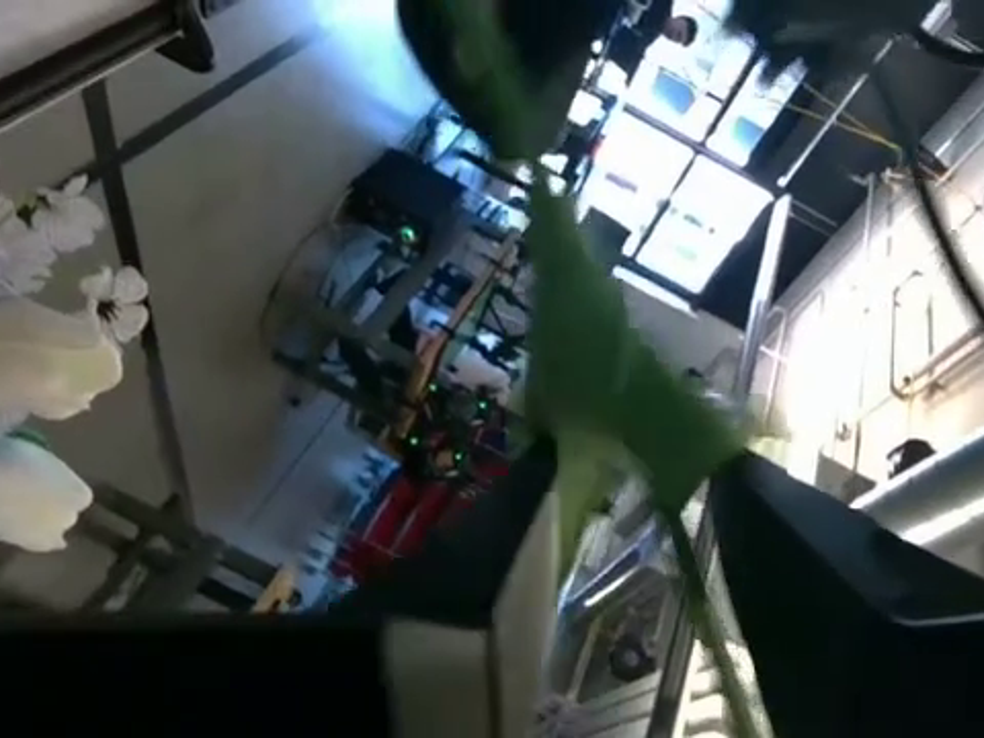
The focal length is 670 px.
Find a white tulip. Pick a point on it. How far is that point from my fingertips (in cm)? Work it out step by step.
Where the fingertips would meet: pixel (651, 476), depth ≈ 10.9 cm
White tulip: pixel (27, 359), depth ≈ 18.8 cm
Ahead = object depth - fingertip depth = 18.8 - 10.9 = 7.9 cm
Right of the fingertips ≈ -17.0 cm
Down from the fingertips ≈ -1.9 cm
Distance = √(ahead² + right² + down²) = √(7.9² + (-17.0)² + (-1.9)²) = 18.8 cm
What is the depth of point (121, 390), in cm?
239.6
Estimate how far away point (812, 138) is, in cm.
474.3
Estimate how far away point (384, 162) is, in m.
3.588
